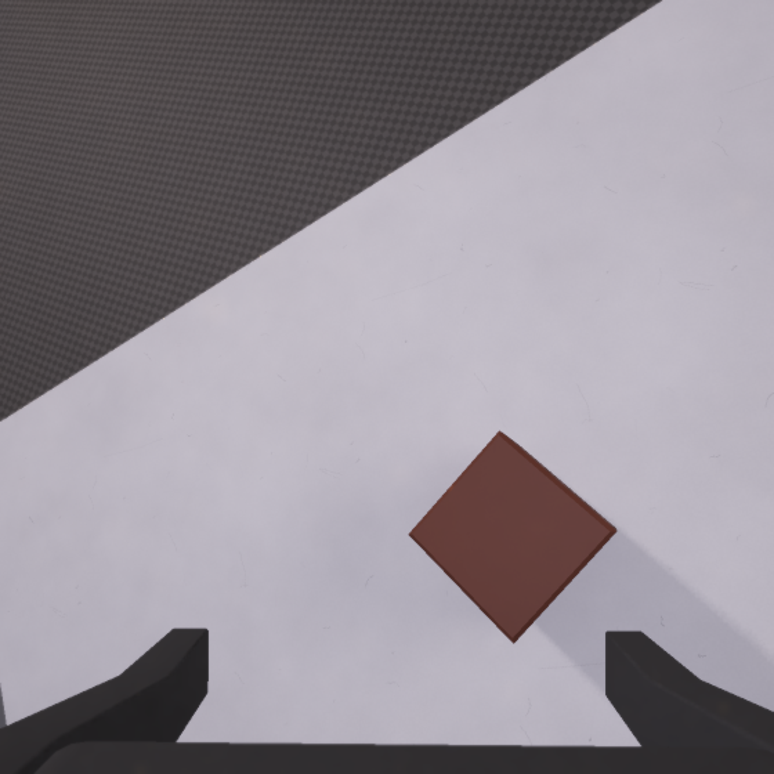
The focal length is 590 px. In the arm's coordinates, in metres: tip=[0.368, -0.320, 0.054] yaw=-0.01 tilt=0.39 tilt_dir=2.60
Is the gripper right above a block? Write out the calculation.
Block: pixel (510, 535)
Spot straight below the gripper: (473, 613)
Offset right in the picture ≈ 0.023 m
Offset up in the picture ≈ 0.031 m
Picture right, in the arm's axes = (cos(yaw), sin(yaw)) = (cos(-0.01), sin(-0.01)) = (1.000, -0.010)
Picture up, in the arm's axes = (-sin(yaw), cos(yaw)) = (0.010, 1.000)
Move = offset right × picture right + offset up × picture up = 0.023 × (1.000, -0.010) + 0.031 × (0.010, 1.000) = (0.023, 0.031) m
Goal = tip + move = (0.368, -0.320) + (0.023, 0.031) = (0.391, -0.289) m
Length of the move = √(0.023² + 0.031²) = 0.039 m
Lined up (within 0.02 m)? 0.039 ≥ 0.02, so no
